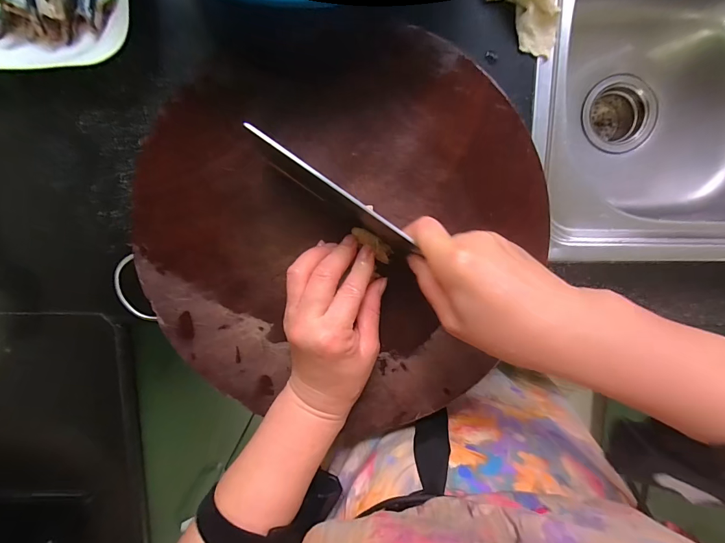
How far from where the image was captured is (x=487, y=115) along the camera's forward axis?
0.306m

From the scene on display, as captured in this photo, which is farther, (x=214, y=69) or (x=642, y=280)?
(x=642, y=280)

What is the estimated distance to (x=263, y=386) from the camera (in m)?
0.335

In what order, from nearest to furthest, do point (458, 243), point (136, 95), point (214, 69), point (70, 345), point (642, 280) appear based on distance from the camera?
point (458, 243) < point (214, 69) < point (136, 95) < point (642, 280) < point (70, 345)

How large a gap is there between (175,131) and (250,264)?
12.6 centimetres

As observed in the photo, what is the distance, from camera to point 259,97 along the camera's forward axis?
30.3cm

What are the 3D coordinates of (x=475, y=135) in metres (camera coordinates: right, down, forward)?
(0.097, -0.116, 0.307)

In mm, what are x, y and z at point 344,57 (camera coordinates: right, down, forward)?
(-15, -182, 304)

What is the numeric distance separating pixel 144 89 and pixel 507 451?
1.489ft

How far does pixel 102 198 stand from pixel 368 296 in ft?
0.933

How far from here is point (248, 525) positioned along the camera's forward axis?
0.261 meters

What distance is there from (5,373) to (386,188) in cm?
72.1

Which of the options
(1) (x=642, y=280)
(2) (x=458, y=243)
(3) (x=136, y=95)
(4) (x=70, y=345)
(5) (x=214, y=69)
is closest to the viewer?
(2) (x=458, y=243)

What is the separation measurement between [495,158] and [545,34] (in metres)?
0.127

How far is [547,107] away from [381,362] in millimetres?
287

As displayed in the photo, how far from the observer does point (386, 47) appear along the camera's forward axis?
30.0 cm

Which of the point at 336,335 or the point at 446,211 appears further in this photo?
the point at 446,211

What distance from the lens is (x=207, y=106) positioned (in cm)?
29.7

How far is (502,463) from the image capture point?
294 mm

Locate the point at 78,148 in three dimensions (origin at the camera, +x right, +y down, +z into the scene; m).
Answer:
(-0.268, -0.116, 0.336)

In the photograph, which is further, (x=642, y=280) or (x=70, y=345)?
(x=70, y=345)

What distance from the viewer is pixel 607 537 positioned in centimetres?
17.0

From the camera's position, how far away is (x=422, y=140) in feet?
1.012
